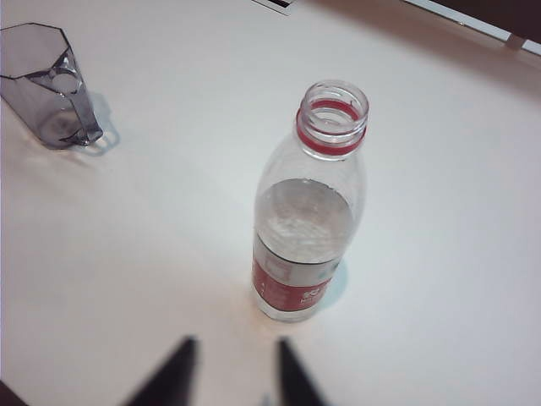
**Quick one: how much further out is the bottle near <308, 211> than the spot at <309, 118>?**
4 centimetres

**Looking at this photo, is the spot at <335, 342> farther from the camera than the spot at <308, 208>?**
yes

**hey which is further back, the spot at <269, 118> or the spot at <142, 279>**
the spot at <269, 118>

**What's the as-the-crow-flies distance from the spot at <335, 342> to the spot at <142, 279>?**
18 centimetres

